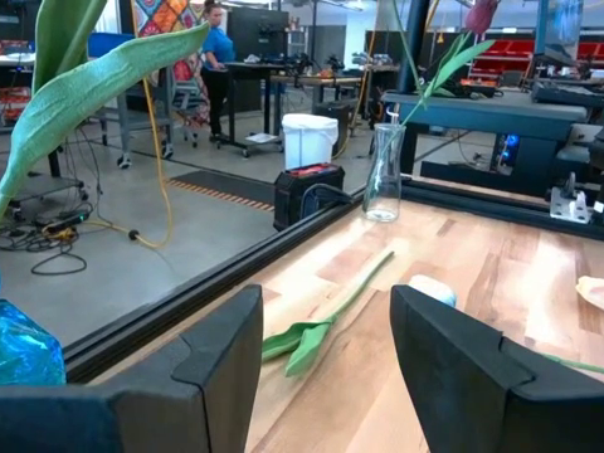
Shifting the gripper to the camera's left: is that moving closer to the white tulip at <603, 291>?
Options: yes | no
no

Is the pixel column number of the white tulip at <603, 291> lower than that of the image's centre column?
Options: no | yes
no

